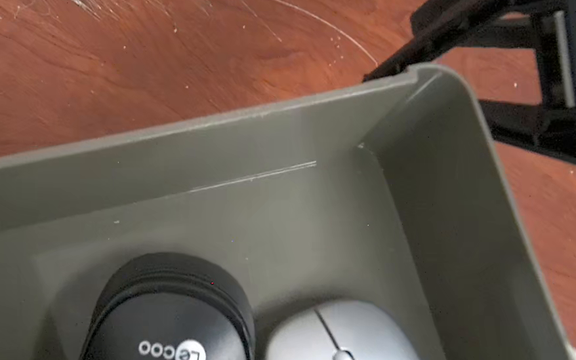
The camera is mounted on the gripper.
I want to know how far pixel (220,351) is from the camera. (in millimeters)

137

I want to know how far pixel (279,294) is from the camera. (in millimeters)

170

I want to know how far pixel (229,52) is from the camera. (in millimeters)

365

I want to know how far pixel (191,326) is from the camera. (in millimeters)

135

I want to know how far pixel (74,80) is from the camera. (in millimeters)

331

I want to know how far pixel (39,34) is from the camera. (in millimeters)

336

